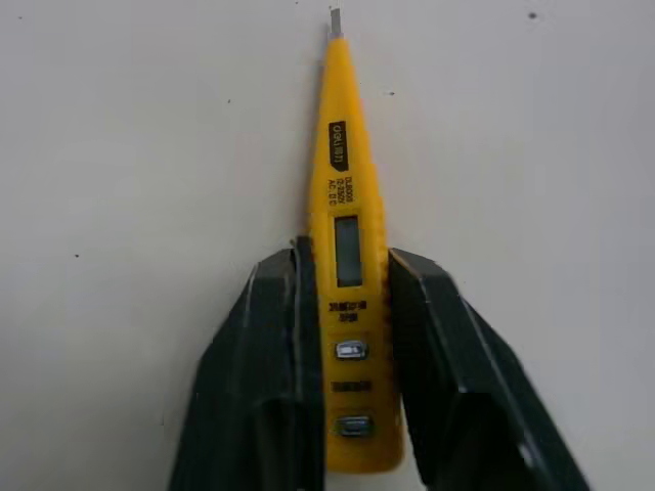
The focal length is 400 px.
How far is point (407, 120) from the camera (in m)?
0.103
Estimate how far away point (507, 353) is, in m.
0.062
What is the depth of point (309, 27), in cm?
11.3
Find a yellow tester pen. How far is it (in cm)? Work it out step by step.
Pixel: (346, 219)
Edges: (312, 244), (385, 238)
Size in the image = sqrt((385 - 312)**2 + (244 - 238)**2) = 73 px
Real size ~ 1.7 cm
Depth = focal length * real size / size in the image = 400 * 1.7 / 73 = 9.3 cm
